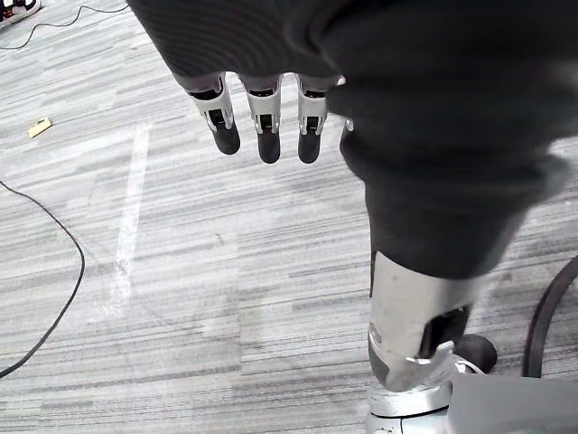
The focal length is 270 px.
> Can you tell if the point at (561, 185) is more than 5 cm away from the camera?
Yep
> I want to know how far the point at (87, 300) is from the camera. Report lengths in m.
0.622 m
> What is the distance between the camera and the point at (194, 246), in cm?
62.6 cm
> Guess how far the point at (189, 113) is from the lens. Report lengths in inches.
32.6 in
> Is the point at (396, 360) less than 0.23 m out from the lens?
Yep
